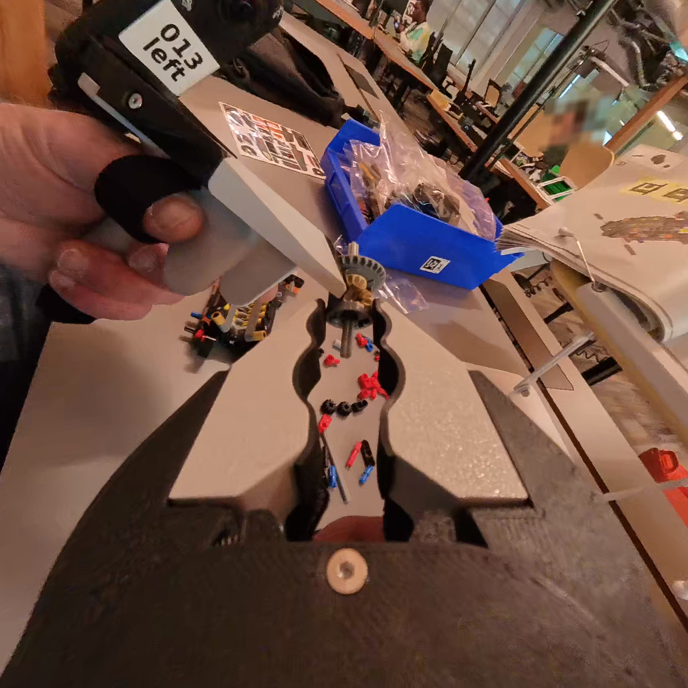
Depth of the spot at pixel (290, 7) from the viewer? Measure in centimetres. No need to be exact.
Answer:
I'd say 139 cm.
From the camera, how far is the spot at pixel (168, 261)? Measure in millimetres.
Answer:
That's 147 mm.
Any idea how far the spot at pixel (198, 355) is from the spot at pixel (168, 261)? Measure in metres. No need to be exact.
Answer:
About 0.13 m.
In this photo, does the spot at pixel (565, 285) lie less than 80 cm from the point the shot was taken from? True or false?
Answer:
true
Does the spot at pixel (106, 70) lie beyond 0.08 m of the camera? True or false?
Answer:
true
